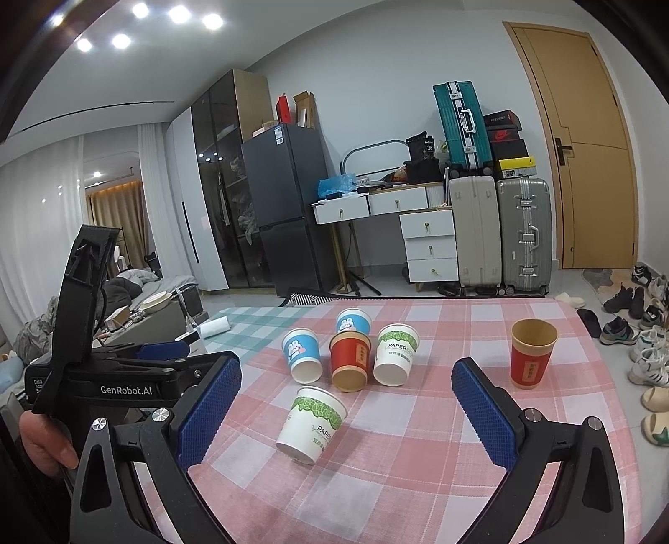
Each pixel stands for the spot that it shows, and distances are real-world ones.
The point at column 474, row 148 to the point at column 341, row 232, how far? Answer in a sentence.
Between the point at column 474, row 148 and the point at column 341, row 232, the distance is 1.39 metres.

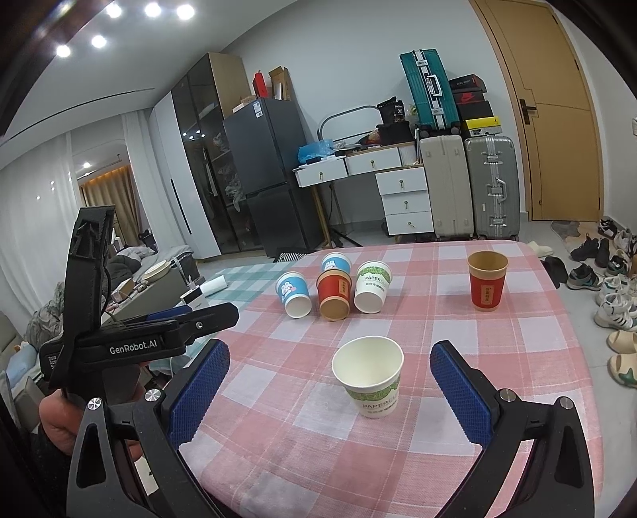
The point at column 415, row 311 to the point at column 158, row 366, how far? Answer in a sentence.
Between the point at column 415, row 311 and the point at column 158, row 366, the distance is 1.05 metres.

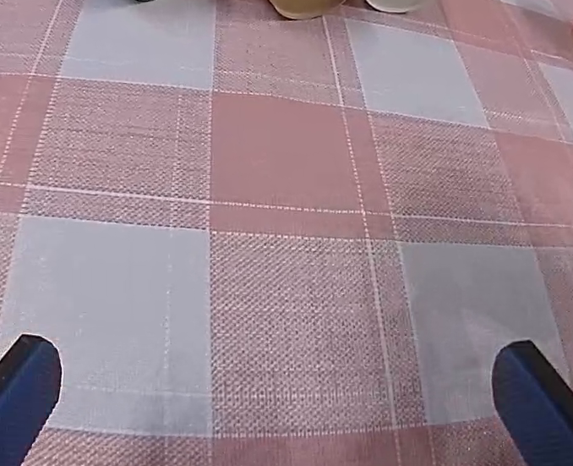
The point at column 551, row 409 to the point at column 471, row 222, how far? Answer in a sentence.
Between the point at column 551, row 409 and the point at column 471, row 222, the distance is 0.16 metres.

